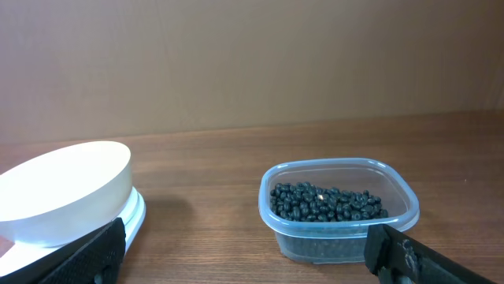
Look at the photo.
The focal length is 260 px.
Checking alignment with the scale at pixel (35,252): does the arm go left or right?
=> Left.
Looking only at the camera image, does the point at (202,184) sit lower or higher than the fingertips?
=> Higher.
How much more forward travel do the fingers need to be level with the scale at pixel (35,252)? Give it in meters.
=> Around 0.132m.
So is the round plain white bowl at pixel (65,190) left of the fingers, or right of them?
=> Left.
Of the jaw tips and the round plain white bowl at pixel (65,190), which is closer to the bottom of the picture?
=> The jaw tips.
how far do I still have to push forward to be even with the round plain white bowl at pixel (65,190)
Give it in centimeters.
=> Around 23.1cm.
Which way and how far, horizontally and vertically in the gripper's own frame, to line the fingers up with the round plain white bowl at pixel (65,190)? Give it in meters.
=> 0.269m left; 0.146m down.
